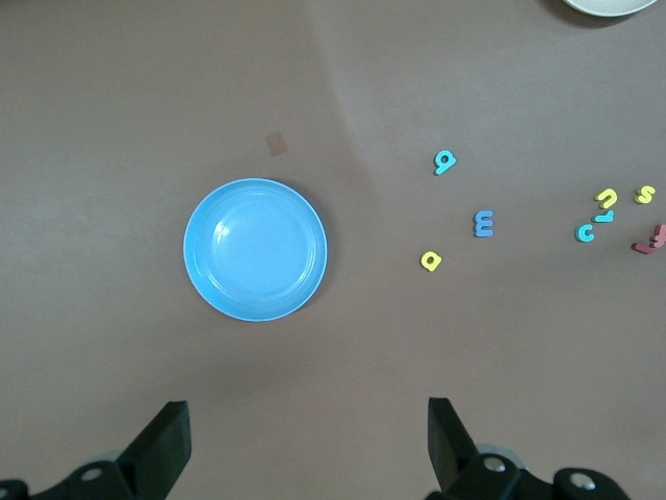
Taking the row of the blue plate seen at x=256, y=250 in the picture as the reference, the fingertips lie below it.
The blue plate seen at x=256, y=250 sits 42.8cm from the gripper's fingertips.
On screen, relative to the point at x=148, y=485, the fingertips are higher.
